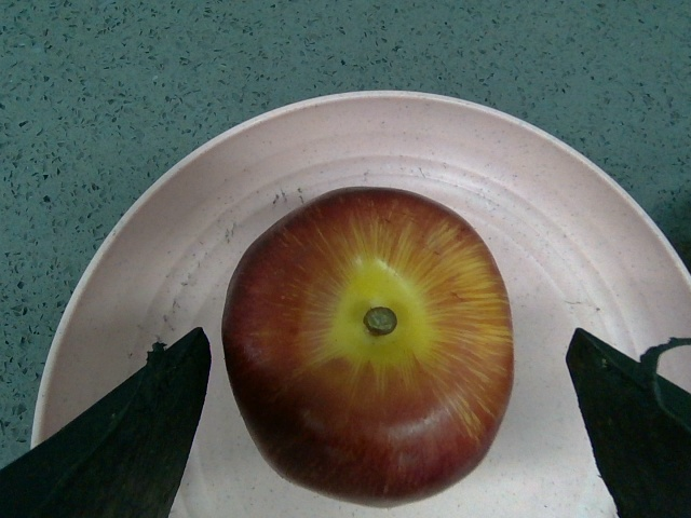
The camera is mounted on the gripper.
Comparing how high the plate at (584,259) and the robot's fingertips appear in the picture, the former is higher.
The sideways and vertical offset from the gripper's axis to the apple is 0.5 cm left and 0.9 cm up.
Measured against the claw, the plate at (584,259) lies right.
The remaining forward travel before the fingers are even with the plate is 6.8 cm.
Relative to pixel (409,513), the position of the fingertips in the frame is higher.
